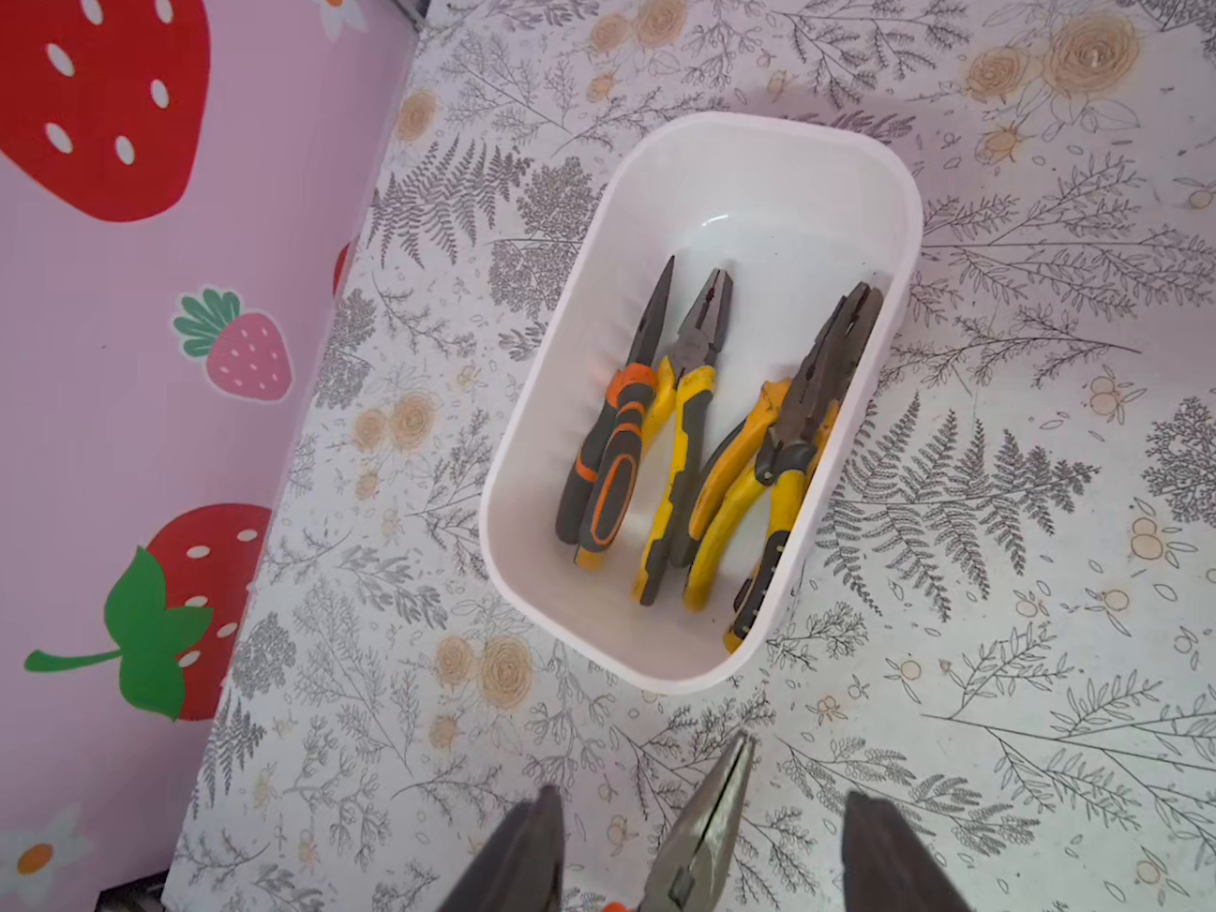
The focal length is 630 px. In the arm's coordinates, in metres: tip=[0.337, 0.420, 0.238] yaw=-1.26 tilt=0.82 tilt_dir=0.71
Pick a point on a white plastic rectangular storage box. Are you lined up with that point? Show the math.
White plastic rectangular storage box: at (785, 203)
Spot straight below the gripper: (880, 731)
Error right in the picture ≈ -0.029 m
Error up in the picture ≈ 0.254 m
Picture right, in the arm's axes = (cos(yaw), sin(yaw)) = (cos(-1.26), sin(-1.26)) = (0.306, -0.952)
Picture up, in the arm's axes = (-sin(yaw), cos(yaw)) = (0.952, 0.306)
Move = error right · picture right + error up · picture up = -0.029 · (0.306, -0.952) + 0.254 · (0.952, 0.306) = (0.233, 0.105) m
New position = tip + move = (0.337, 0.420) + (0.233, 0.105) = (0.570, 0.525) m
Distance to move = √(0.233² + 0.105²) = 0.256 m
Lined up (within 0.02 m)? 0.256 ≥ 0.02, so no
